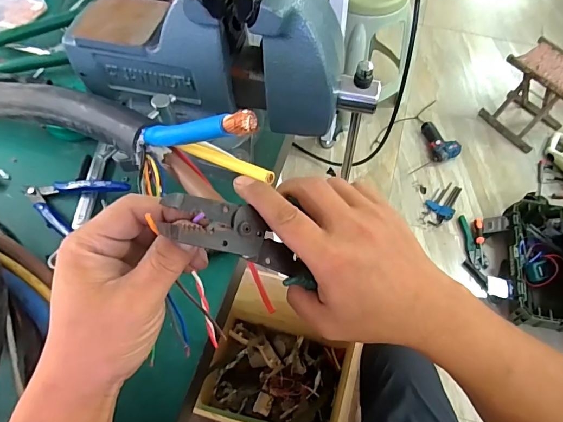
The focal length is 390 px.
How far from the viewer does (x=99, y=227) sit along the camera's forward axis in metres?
0.231

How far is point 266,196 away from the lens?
9.44 inches

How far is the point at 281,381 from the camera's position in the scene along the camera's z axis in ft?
3.284

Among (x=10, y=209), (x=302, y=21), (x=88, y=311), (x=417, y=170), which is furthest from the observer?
(x=417, y=170)

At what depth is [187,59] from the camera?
400 millimetres

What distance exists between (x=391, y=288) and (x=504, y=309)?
1.225m

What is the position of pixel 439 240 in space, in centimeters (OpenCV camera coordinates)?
(58.9, 11.2, 138.4)

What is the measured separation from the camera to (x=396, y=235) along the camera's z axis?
0.804 ft

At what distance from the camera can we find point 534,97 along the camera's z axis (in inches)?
68.52

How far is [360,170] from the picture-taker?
1.572 meters

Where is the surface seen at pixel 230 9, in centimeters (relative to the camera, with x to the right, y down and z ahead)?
(-4.4, -18.2, 37.7)

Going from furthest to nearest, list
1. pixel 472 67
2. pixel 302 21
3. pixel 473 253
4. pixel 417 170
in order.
1. pixel 472 67
2. pixel 417 170
3. pixel 473 253
4. pixel 302 21

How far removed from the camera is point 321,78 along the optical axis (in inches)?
14.56

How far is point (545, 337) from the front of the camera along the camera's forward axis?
1165 mm

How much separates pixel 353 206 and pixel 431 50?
213.8 centimetres

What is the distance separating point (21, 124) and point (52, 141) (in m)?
0.051

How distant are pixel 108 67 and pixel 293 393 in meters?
0.868

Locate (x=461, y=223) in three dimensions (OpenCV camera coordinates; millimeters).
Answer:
(681, 49, 1401)

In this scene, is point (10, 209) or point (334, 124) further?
point (334, 124)

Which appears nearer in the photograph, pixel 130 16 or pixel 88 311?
pixel 88 311

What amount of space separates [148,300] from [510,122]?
2.003m

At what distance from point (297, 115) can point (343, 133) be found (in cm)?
128.9
